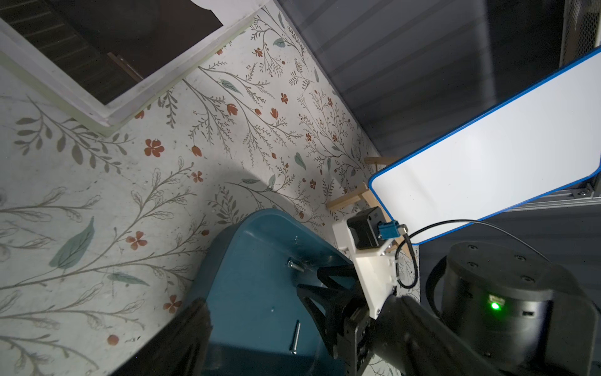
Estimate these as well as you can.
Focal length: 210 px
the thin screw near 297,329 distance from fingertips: 0.227 m
